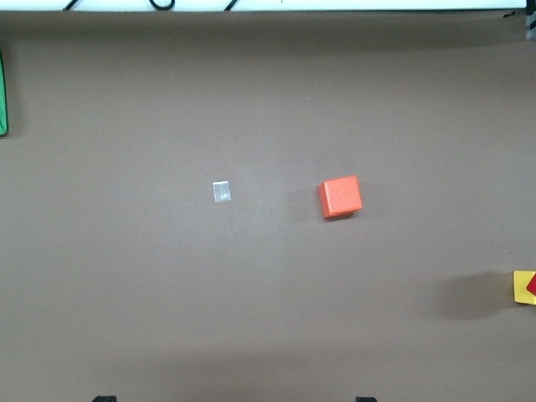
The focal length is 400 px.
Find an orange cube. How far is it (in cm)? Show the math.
Pixel: (340, 192)
Edges: (321, 200), (359, 193)
Apparent size = √((359 - 321)² + (200 - 193)²) = 39 px
True size ≈ 5.6 cm
Distance = focal length · true size / apparent size = 400 · 5.6 / 39 = 57.4 cm
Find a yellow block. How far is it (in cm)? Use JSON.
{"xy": [524, 296], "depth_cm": 61.2}
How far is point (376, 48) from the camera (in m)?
0.630
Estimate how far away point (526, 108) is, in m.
0.637
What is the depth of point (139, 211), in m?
0.616
